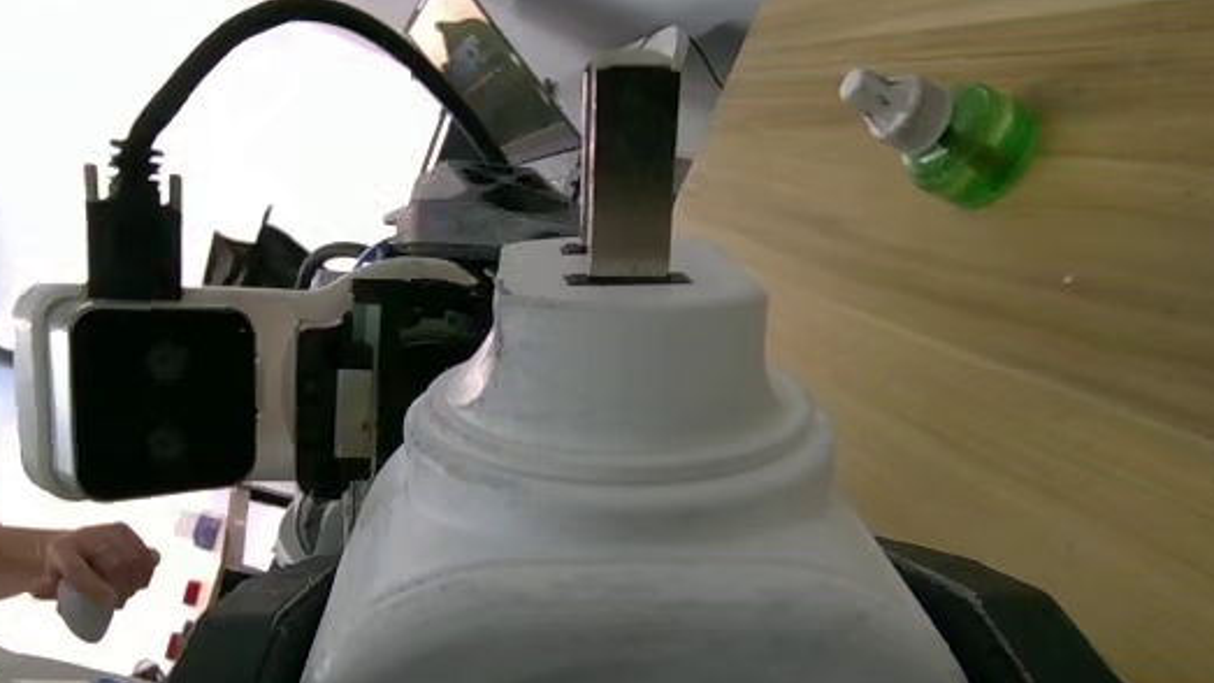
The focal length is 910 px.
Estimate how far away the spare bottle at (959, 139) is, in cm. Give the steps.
Physical size ≈ 8.2 cm
Edges: (844, 82), (1024, 172)
Size in pixels = √((1024 - 844)² + (172 - 82)²) = 201 px
Depth = focal length · physical size / size in pixels = 910 · 8.2 / 201 = 37.1 cm
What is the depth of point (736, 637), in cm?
6.5
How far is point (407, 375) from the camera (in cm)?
19.9
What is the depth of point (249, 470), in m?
0.201
